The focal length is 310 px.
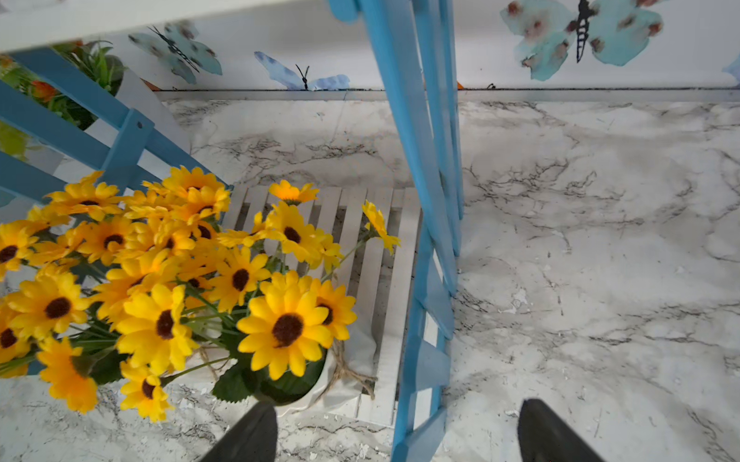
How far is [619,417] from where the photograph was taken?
22.2 cm

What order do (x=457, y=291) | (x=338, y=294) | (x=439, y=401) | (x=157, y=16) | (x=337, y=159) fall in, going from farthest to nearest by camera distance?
(x=337, y=159), (x=457, y=291), (x=439, y=401), (x=338, y=294), (x=157, y=16)

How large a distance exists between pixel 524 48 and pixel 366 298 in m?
0.304

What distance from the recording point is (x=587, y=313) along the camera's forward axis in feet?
0.830

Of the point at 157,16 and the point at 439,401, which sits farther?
the point at 439,401

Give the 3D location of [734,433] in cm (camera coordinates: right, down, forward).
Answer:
(25.8, 13.4, 19.8)

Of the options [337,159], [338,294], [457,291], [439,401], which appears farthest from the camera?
[337,159]

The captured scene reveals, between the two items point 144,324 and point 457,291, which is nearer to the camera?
point 144,324

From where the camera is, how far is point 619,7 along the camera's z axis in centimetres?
28.0

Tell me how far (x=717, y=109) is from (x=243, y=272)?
17.38 inches

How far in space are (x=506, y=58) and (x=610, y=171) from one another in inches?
6.48

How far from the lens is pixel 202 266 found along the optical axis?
187mm

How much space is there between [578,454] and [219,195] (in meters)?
0.199

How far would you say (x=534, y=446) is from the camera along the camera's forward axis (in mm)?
81

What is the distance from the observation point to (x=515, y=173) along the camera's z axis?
1.052 ft

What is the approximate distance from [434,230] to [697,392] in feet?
0.797

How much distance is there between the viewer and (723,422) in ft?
0.662

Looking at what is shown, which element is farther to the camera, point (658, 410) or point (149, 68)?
point (149, 68)

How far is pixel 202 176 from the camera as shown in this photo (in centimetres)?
21.8

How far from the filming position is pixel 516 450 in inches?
9.19

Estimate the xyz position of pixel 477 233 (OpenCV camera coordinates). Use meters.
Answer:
(0.110, 0.002, 0.309)

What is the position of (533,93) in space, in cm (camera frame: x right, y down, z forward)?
(19.2, -15.0, 35.8)

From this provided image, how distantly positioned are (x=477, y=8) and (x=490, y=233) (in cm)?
21.5
